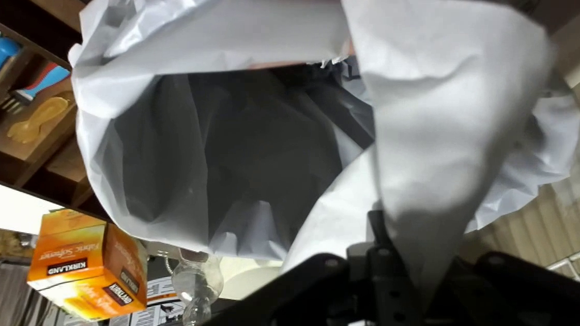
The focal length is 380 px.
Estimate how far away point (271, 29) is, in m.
0.149
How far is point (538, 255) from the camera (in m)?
0.691
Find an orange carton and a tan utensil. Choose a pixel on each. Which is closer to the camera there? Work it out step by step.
Orange carton: at (73, 258), depth ≈ 56.6 cm
Tan utensil: at (42, 114), depth ≈ 45.9 cm
Comparison: 45.9 < 56.6
Answer: tan utensil
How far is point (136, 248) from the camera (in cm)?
70.3
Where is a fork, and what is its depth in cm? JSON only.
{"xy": [49, 80], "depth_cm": 41.5}
